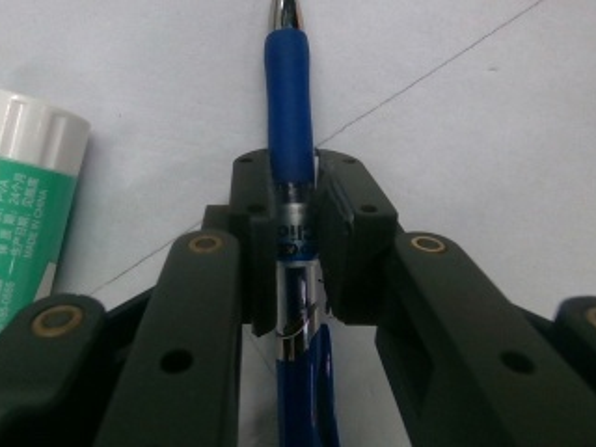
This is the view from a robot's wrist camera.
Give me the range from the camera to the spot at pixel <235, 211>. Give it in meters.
It's roughly 0.079 meters from the lens.
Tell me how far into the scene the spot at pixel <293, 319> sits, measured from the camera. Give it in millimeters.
About 95 millimeters from the camera.
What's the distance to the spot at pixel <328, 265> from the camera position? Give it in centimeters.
About 9.0 centimeters from the camera.
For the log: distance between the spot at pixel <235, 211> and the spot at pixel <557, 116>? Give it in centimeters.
Roughly 9.3 centimeters.
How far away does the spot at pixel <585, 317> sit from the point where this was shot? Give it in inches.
It's about 2.6 inches away.
